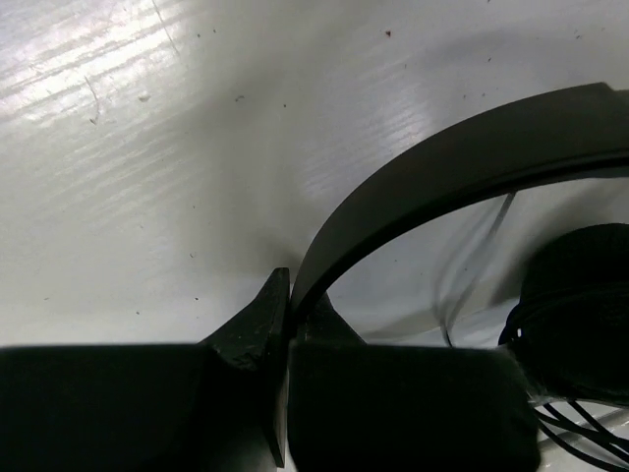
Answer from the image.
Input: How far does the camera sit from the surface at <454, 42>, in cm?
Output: 11.9
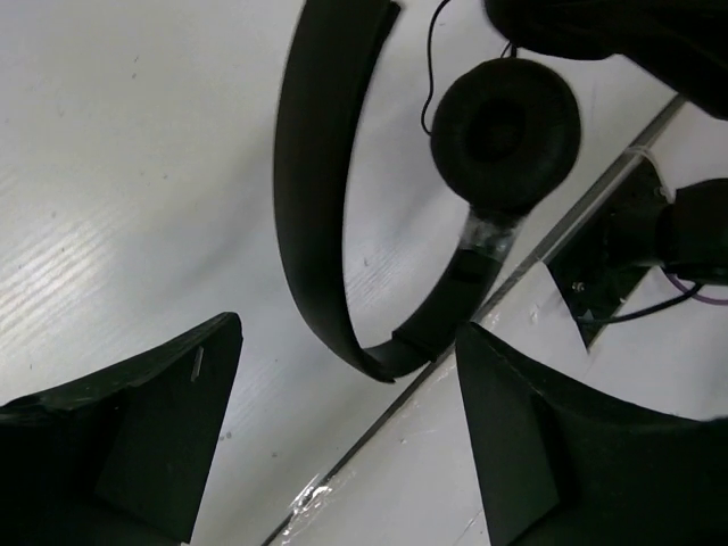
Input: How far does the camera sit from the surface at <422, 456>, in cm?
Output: 38.7
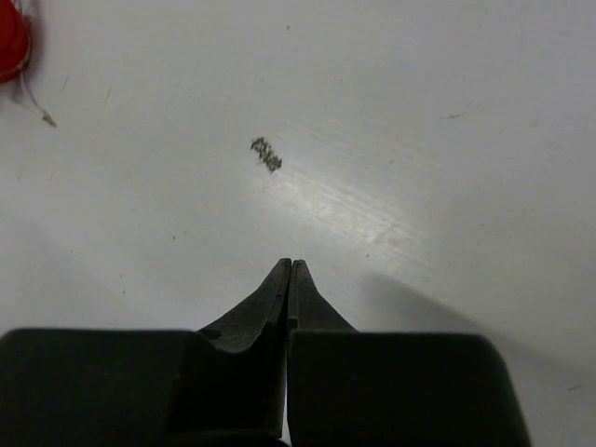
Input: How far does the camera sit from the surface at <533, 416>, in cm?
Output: 16.7
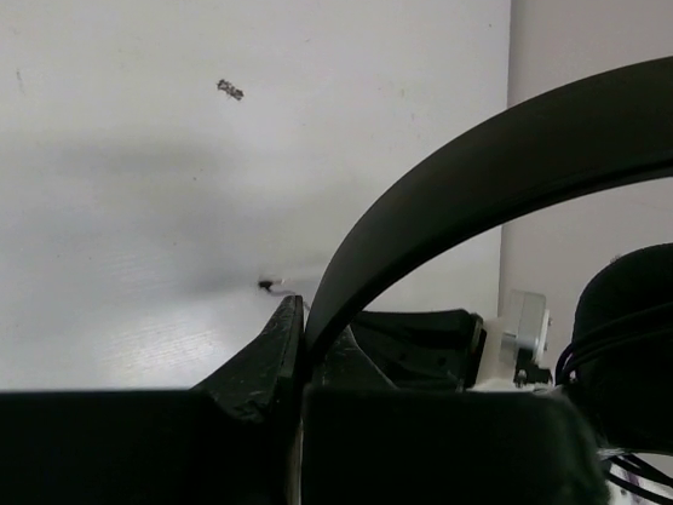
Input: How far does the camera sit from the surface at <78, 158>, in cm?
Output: 36.9
